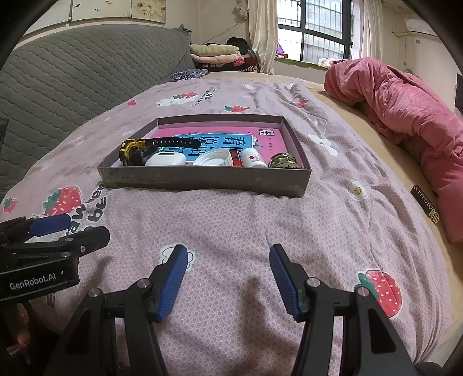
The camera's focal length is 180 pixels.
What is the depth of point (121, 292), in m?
0.07
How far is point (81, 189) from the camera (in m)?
0.23
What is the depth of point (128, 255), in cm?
16.1
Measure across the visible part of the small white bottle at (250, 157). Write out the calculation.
Physical size ≈ 2.9 cm
Edge pixels: (240, 157), (262, 157)
Size in the image = 262 - 240 = 22 px
